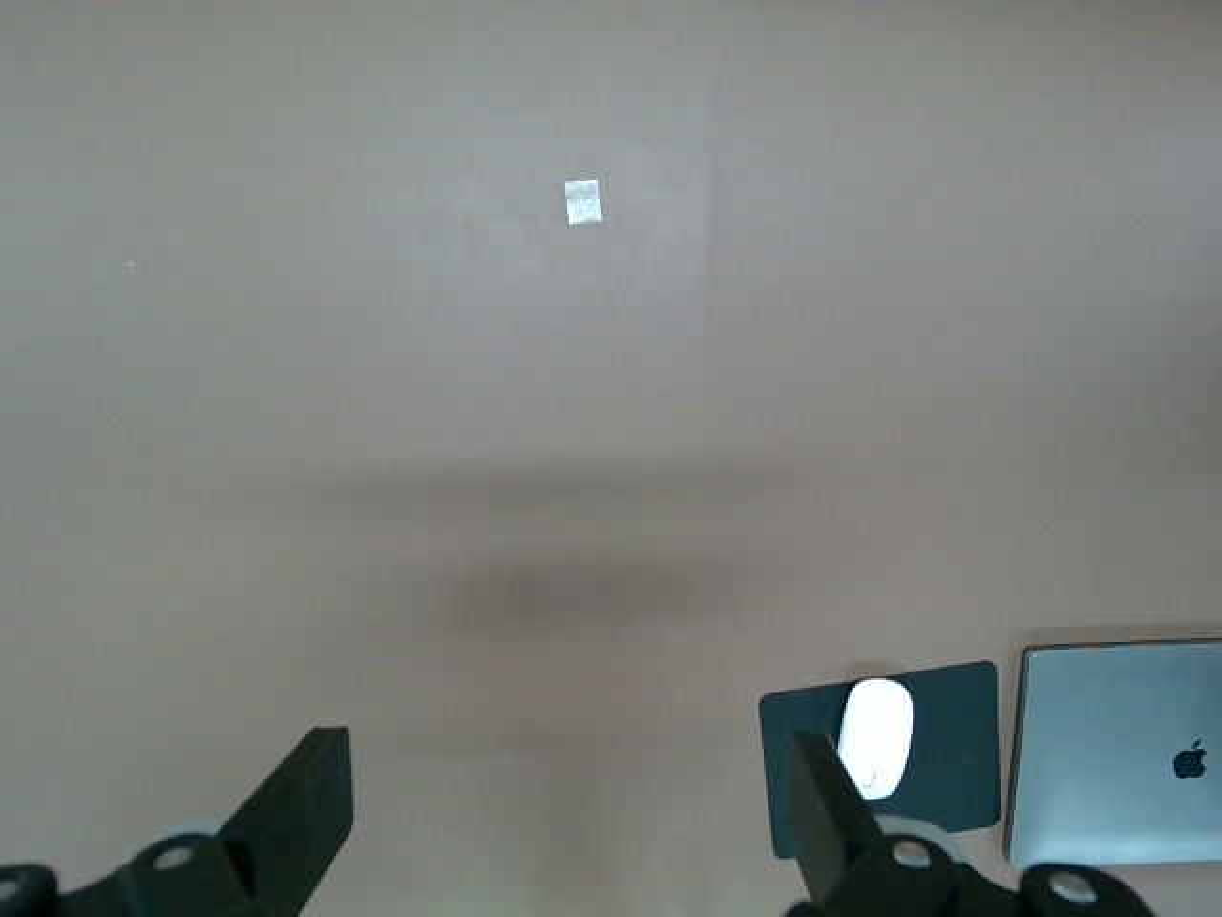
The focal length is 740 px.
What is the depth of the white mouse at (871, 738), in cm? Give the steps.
Actual size ≈ 6.0 cm
Edge pixels: (841, 735), (909, 743)
Apparent size = √((909 - 841)² + (743 - 735)²) = 68 px
Depth = focal length × actual size / apparent size = 740 × 6.0 / 68 = 65.3 cm
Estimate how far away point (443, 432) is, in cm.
56.8
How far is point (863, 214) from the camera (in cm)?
55.0
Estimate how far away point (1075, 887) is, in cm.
9.4
